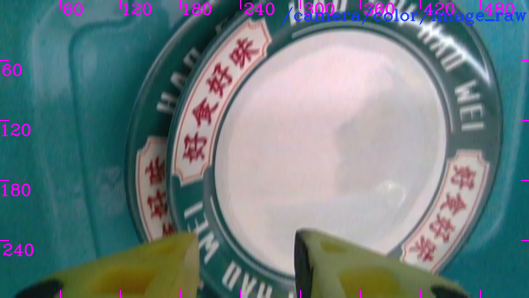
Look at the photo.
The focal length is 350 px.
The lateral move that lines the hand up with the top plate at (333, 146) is 4.5 cm right.
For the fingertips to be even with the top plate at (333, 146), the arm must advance 8.4 cm.
